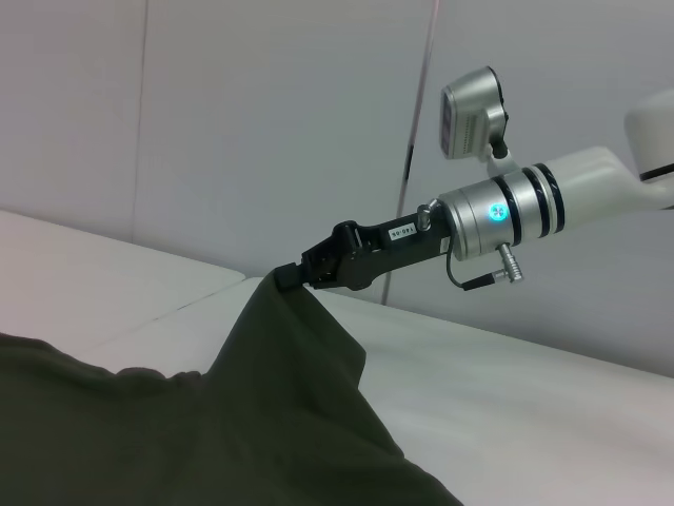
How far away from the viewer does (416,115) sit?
2.522ft

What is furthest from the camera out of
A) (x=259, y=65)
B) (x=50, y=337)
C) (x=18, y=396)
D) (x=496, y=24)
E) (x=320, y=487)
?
(x=259, y=65)

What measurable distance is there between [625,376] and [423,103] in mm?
378

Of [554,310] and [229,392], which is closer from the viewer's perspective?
[229,392]

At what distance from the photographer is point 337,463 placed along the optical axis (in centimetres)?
41.5

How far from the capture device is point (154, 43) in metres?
0.865

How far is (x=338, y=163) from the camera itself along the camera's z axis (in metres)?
0.813

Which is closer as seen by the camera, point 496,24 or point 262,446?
point 262,446

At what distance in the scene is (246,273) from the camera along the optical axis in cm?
88.5

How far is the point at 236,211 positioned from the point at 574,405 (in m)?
0.491

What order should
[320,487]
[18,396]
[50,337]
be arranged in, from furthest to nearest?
[50,337]
[18,396]
[320,487]

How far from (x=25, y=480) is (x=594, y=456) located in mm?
407

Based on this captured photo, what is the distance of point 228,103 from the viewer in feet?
2.782

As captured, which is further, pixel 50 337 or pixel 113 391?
pixel 50 337

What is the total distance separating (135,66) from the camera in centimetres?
88.1

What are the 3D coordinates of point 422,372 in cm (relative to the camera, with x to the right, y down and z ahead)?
(9.0, 11.2, 62.3)

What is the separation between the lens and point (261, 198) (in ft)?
2.818

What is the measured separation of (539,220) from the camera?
1.562ft

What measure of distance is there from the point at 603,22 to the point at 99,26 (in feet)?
2.101

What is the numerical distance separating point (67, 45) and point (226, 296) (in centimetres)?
44.5

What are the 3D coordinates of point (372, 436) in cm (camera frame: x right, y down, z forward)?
(2.9, 12.5, 44.7)

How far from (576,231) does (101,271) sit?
562mm

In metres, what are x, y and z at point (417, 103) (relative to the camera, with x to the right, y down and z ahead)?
(0.104, -0.183, 0.765)
